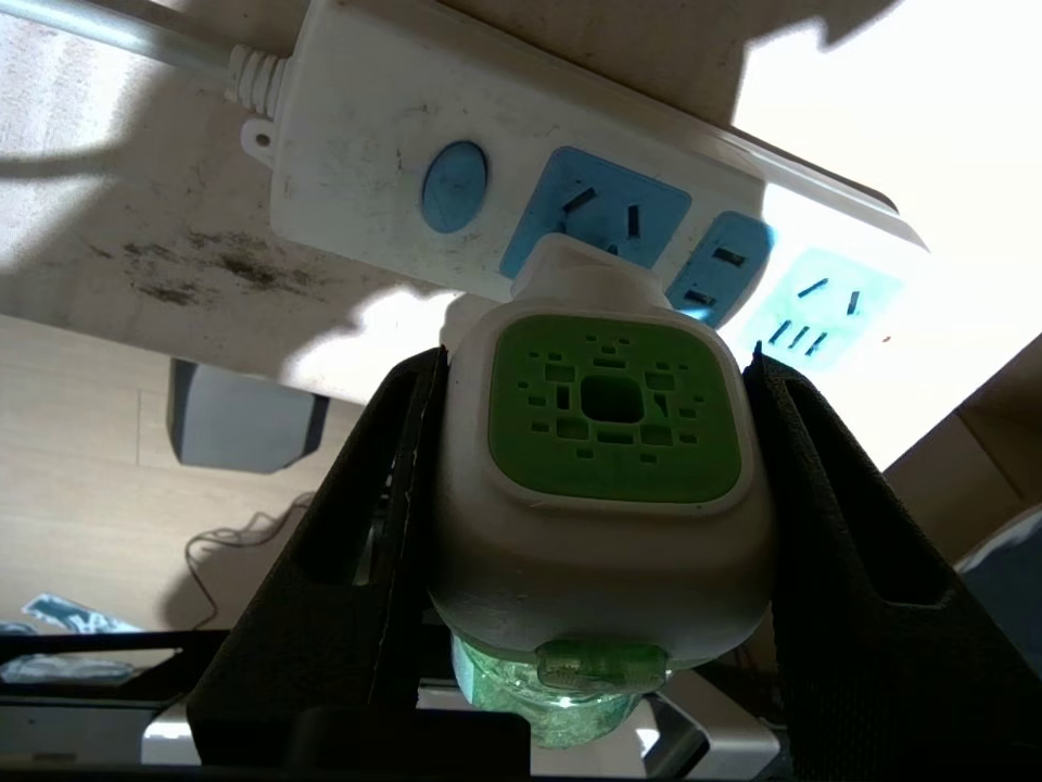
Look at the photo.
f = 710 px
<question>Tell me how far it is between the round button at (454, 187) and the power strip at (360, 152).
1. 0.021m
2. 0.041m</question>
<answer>1. 0.021m</answer>
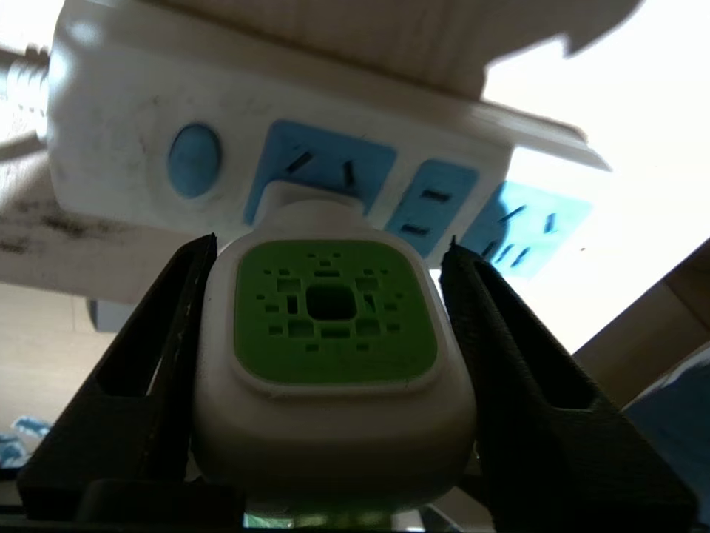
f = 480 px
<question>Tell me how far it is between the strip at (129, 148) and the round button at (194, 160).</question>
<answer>0.017m</answer>
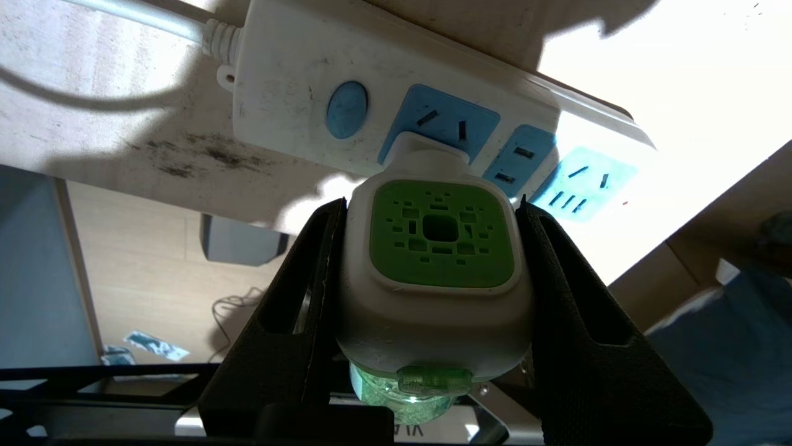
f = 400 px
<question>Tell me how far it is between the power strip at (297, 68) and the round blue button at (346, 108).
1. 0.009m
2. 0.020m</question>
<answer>2. 0.020m</answer>
